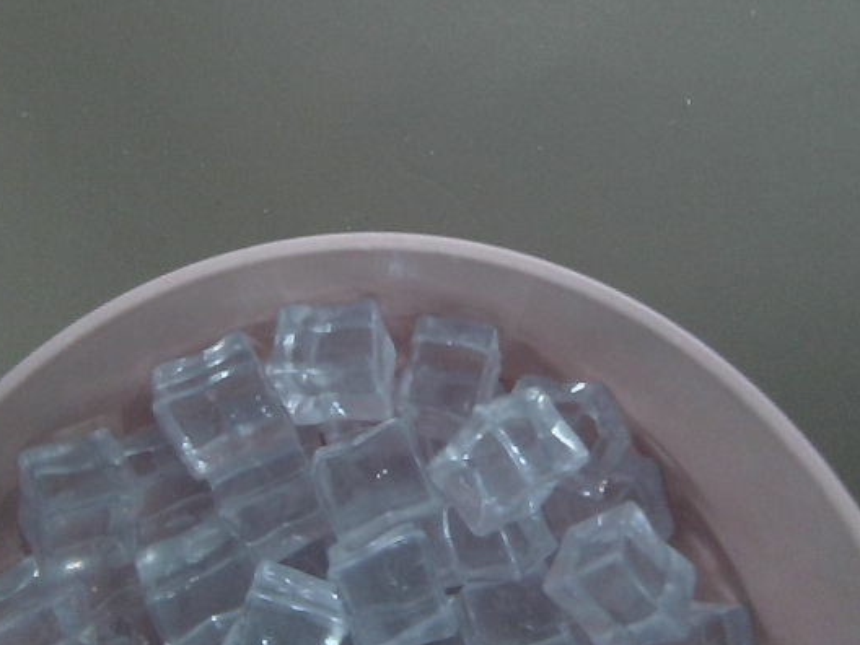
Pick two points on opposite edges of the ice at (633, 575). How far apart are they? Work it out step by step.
True size ~ 2.5 cm
Edge pixels: (580, 623), (668, 544)
Size in pixels = sqrt((668 - 580)**2 + (623 - 544)**2) = 118 px
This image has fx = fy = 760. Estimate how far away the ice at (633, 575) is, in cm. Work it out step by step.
Distance = focal length * true size / size in pixels = 760 * 2.5 / 118 = 16.1 cm
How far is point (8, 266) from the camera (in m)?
0.258
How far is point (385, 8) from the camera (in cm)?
27.3
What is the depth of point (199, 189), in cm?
26.1
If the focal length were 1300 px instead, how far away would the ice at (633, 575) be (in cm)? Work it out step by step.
Distance = focal length * true size / size in pixels = 1300 * 2.5 / 118 = 27.5 cm
